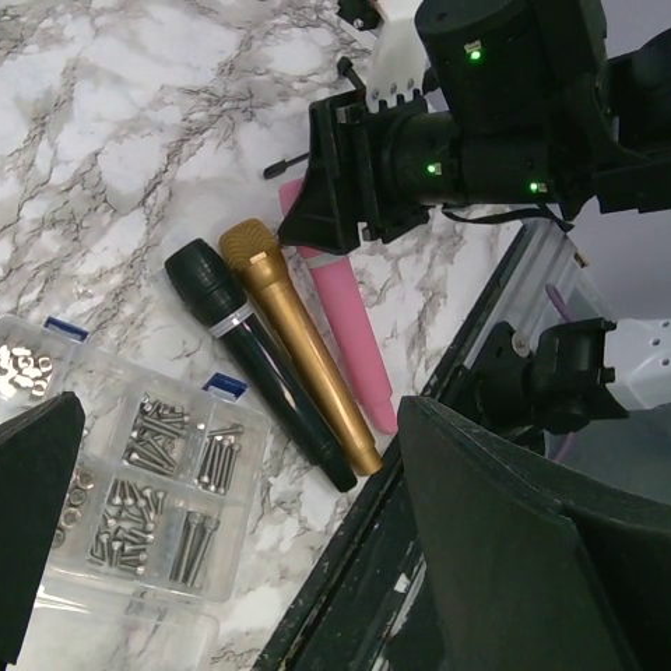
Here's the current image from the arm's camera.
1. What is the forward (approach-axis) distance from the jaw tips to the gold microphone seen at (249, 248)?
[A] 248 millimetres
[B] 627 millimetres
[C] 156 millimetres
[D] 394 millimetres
A
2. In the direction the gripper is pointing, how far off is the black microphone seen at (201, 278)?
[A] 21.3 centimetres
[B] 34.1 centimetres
A
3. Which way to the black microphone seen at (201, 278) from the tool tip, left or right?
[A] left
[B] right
A
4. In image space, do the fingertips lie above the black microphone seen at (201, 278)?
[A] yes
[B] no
B
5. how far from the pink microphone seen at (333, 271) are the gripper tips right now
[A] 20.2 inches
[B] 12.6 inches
B
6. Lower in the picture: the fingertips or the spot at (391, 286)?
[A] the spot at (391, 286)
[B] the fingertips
B
